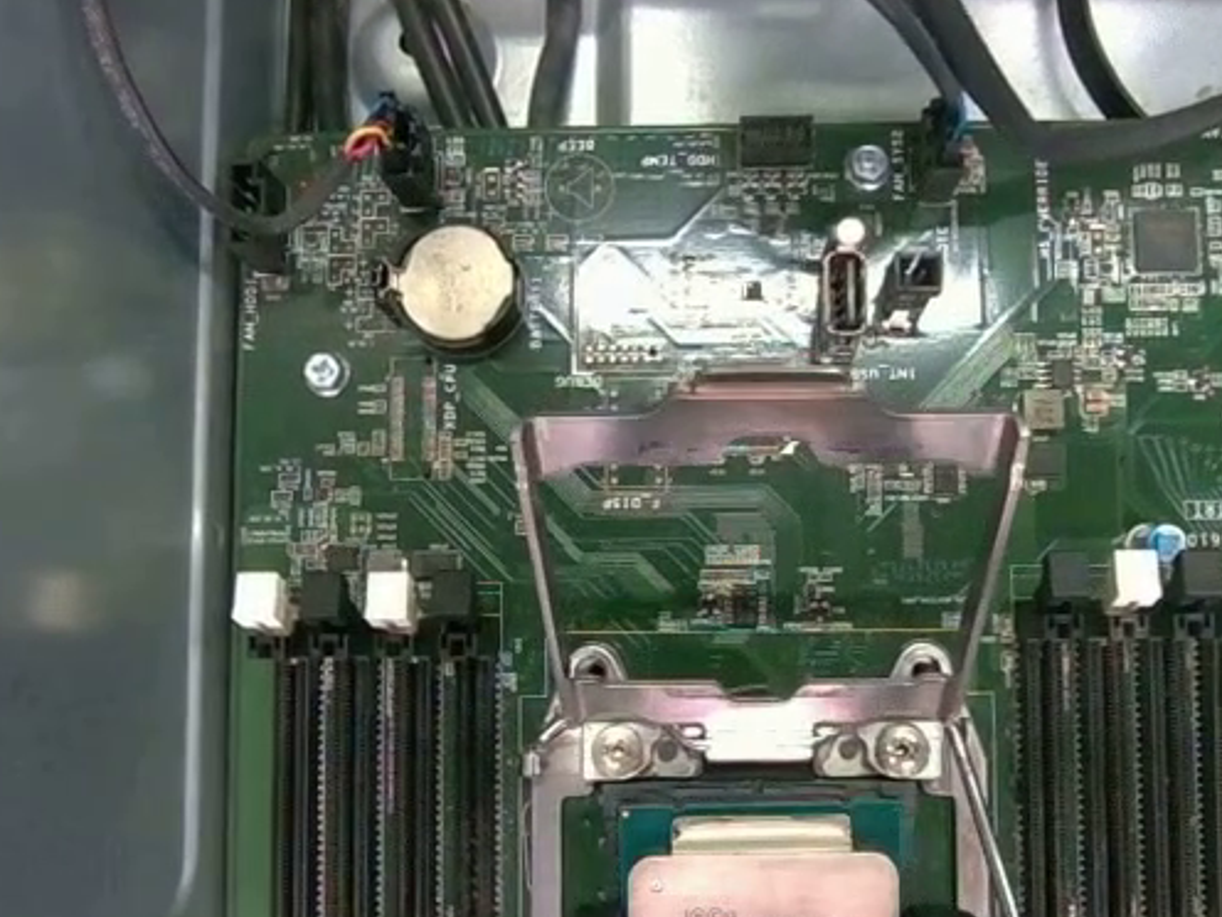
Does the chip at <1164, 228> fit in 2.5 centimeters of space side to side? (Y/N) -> Y
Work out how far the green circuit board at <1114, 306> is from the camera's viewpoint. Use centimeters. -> 16.9 centimeters
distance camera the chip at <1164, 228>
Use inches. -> 6.7 inches
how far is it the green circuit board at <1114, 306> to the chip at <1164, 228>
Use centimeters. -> 1.7 centimeters
